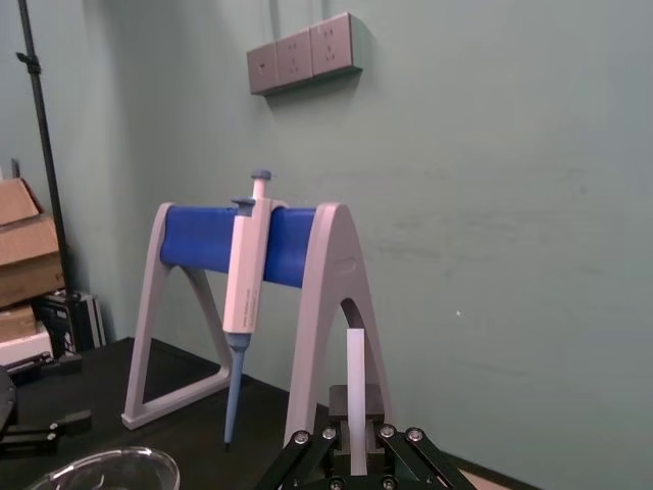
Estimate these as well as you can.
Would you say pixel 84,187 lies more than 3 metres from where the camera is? No.
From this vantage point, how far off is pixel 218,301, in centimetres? 104.4 centimetres.
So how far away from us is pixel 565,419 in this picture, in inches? 23.5 inches.
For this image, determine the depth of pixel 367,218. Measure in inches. 29.5 inches.
